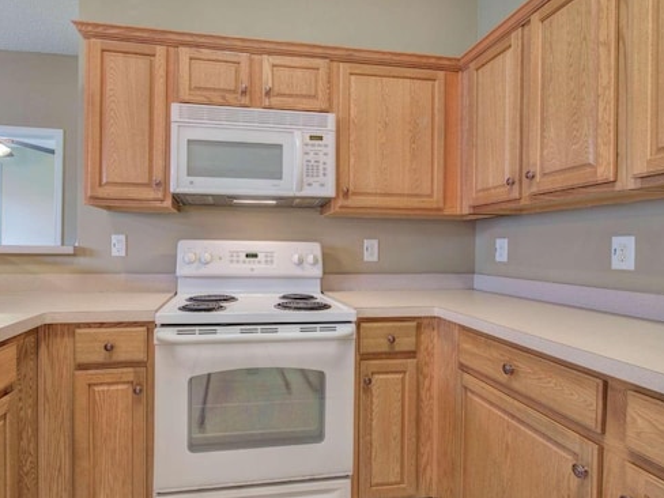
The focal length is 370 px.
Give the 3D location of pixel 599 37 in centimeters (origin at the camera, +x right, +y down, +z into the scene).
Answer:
(81, -65, 125)

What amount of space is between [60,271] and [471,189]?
2.10 meters

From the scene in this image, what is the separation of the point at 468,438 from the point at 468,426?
46 millimetres

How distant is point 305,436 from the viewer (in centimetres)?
146

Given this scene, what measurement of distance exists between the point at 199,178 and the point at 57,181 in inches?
77.3

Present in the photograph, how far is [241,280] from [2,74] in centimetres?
270

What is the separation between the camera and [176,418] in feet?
4.27

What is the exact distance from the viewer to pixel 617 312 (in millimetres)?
1499

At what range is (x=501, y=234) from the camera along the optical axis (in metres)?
2.13

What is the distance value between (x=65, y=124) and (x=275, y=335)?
2709 mm

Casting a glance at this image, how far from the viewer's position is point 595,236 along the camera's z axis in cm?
161

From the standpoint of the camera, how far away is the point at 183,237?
1.92 meters

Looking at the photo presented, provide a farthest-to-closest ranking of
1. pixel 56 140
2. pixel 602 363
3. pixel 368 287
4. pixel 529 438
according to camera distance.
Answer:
pixel 56 140, pixel 368 287, pixel 529 438, pixel 602 363

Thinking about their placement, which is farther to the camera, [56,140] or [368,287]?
[56,140]

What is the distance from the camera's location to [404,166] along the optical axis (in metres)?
1.93

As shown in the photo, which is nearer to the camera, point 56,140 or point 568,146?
point 568,146

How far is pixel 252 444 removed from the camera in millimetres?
1383

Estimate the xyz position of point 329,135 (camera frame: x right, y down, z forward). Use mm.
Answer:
(-19, -531, 1762)

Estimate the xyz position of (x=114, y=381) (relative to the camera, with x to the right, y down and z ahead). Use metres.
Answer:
(-0.81, 0.49, 1.30)

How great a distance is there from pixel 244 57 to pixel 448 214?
4.15 ft

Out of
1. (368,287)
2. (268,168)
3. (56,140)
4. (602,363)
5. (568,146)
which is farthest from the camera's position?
(56,140)

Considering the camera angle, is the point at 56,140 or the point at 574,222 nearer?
the point at 574,222

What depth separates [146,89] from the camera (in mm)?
1604
